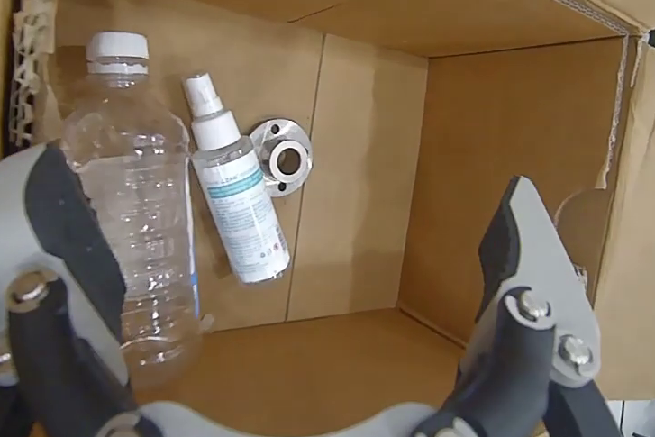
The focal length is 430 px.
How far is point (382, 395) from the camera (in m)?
0.260
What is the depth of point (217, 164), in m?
0.256
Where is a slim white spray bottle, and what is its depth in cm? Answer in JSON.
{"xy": [239, 192], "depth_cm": 26.1}
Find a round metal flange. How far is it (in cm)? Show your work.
Pixel: (286, 157)
Opposite edges: (272, 118), (297, 189)
Apparent size = √((297 - 272)² + (189 - 118)²) = 75 px
Physical size ≈ 5.1 cm
Depth = focal length × physical size / apparent size = 430 × 5.1 / 75 = 29.2 cm
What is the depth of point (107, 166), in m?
0.208
